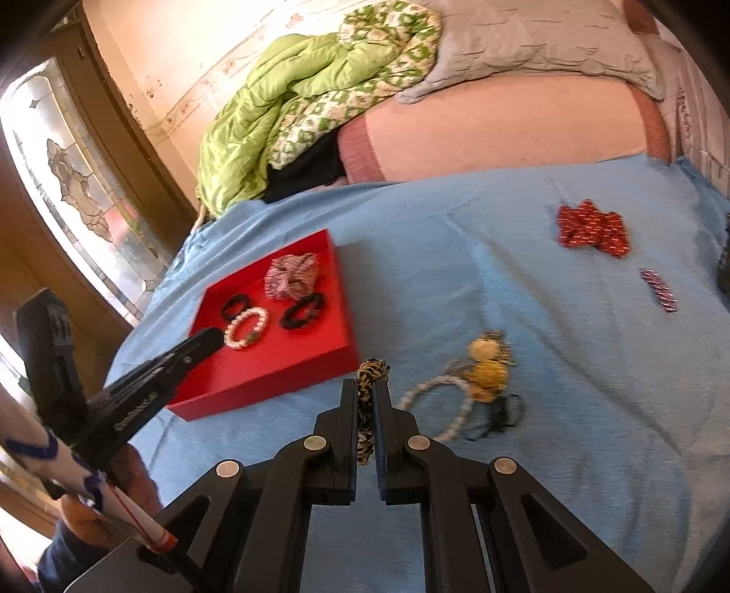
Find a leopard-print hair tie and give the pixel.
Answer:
[371,379]

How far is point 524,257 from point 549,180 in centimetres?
22.2

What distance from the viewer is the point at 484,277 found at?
26.9cm

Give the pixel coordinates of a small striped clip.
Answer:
(659, 290)

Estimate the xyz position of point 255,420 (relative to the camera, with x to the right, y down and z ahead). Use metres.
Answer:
(-0.105, 0.106, 0.253)

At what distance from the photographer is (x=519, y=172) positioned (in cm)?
39.4

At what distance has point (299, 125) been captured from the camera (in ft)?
1.78

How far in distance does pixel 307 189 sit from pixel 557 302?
62.9cm

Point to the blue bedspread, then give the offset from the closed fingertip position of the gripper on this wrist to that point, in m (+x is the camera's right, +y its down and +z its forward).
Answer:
(502, 228), offset (0.177, -0.144, 0.178)

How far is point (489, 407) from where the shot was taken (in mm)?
181

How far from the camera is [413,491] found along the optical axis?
6.4 centimetres

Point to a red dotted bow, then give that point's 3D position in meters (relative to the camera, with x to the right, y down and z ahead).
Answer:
(593,228), at (0.243, -0.090, 0.206)

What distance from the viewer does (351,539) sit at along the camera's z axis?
0.15 metres

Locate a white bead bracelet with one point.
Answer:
(438, 406)

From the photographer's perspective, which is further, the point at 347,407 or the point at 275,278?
the point at 275,278

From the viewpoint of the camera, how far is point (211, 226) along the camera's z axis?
2.264 feet

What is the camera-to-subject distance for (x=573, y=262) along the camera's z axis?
0.23 metres

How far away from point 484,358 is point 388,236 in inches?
9.48

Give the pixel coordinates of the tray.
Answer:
[274,365]

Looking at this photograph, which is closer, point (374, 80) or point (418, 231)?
point (418, 231)

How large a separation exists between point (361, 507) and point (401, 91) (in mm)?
665

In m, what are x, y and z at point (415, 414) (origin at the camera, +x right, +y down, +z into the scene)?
(0.043, 0.077, 0.203)
